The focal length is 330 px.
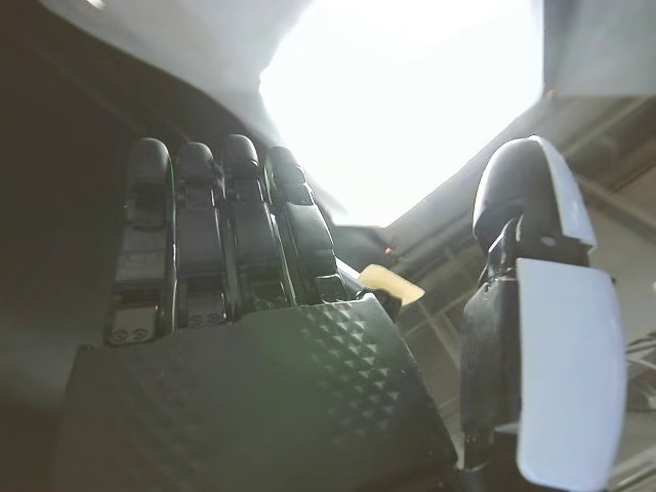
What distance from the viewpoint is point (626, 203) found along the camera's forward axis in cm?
188.2
